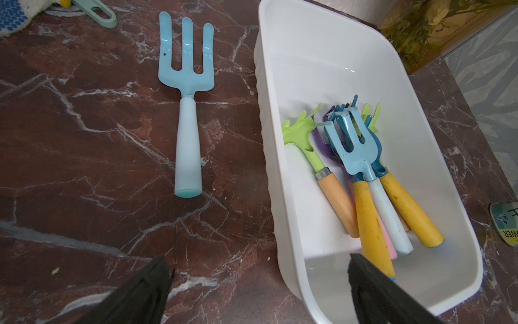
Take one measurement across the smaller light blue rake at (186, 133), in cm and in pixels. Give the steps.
True span: about 20.6 cm
Opposite edges: (186, 17), (186, 197)
Apparent span = 197 - 17 = 180 px
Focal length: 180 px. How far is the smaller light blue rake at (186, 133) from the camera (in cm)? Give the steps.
Distance = focal length * true span / apparent span = 180 * 20.6 / 180 = 20.6 cm
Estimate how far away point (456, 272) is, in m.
0.203
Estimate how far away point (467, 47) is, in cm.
57.2
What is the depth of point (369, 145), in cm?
24.8
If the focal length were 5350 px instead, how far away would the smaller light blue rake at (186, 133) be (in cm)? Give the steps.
Distance = focal length * true span / apparent span = 5350 * 20.6 / 180 = 612.3 cm
